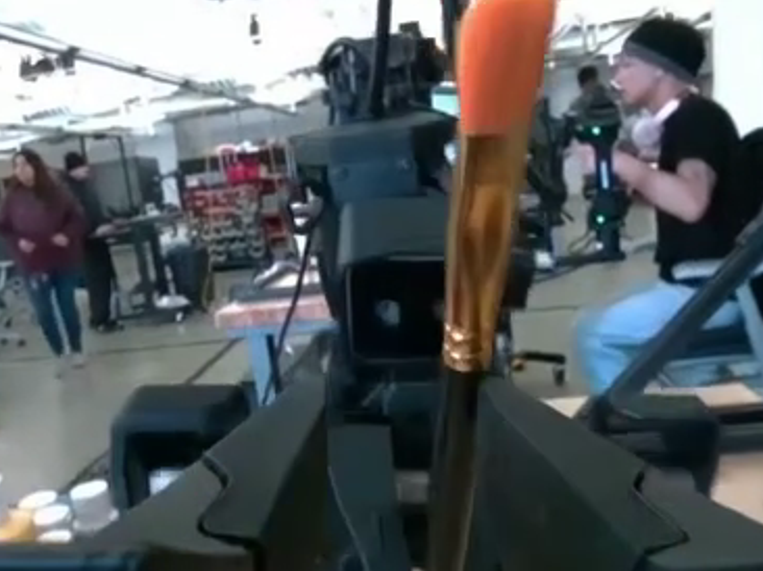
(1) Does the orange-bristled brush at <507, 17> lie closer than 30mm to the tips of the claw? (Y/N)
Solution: N
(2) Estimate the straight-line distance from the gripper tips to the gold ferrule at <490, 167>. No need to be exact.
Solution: Around 0.04m
